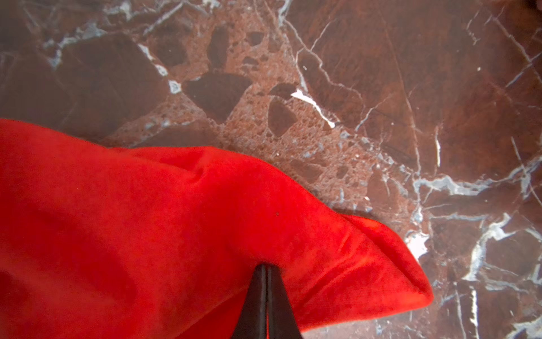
range to the cloth at 147,219 - 0.085 m
measured depth of the point at 355,200 - 0.102 m
range to the point at 174,34 - 0.092 m
camera-to-point at 271,201 distance - 0.091 m
the cloth at 147,219 → the point at 174,34 length - 0.083 m
the point at 329,26 camera distance - 0.098 m
